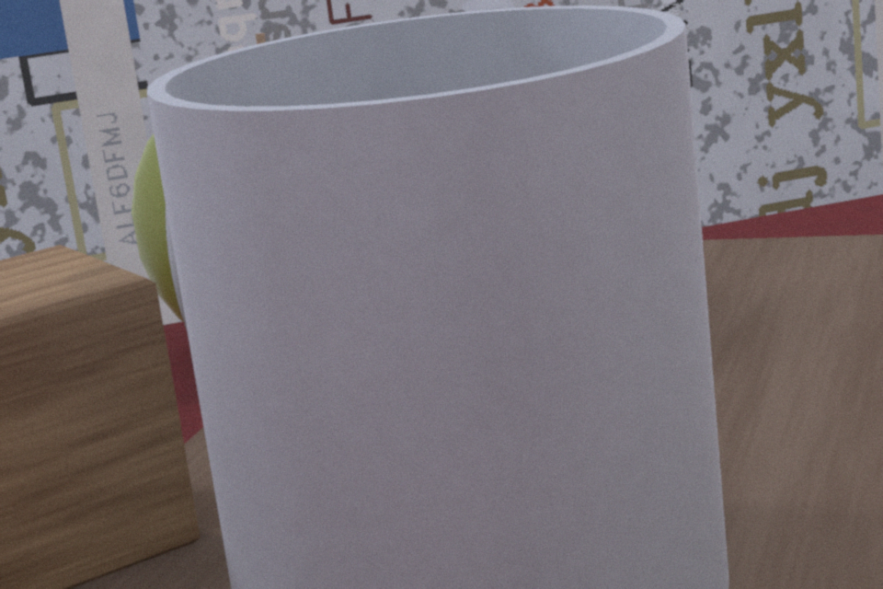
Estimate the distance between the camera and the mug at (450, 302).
25.5 cm.

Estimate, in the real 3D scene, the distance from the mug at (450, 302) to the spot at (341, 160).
2.7 cm.

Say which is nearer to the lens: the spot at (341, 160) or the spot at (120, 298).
The spot at (341, 160).

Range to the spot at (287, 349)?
26.4 cm.

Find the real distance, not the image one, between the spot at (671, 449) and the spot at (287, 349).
6.5 cm.

